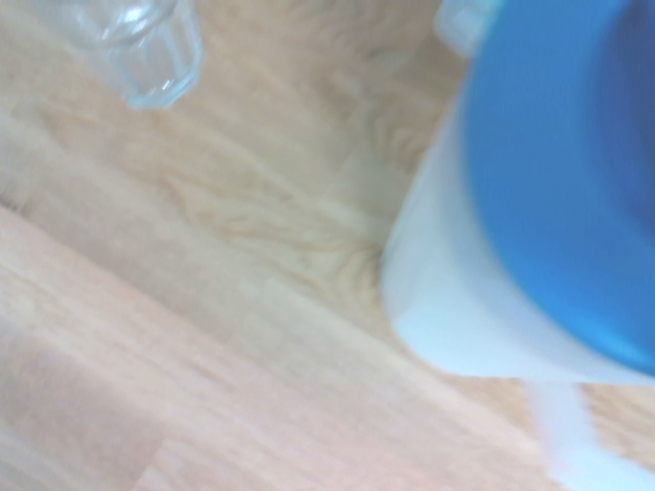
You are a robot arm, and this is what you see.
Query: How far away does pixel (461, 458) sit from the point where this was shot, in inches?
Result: Maybe 14.2 in.
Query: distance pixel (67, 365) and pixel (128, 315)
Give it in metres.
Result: I get 0.044 m.
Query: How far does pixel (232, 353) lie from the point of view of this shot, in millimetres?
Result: Around 370 mm.
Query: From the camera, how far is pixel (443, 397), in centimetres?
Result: Approximately 36.7 cm.
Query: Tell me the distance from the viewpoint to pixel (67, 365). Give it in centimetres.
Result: About 36.6 cm.
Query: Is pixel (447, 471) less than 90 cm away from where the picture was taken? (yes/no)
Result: Yes
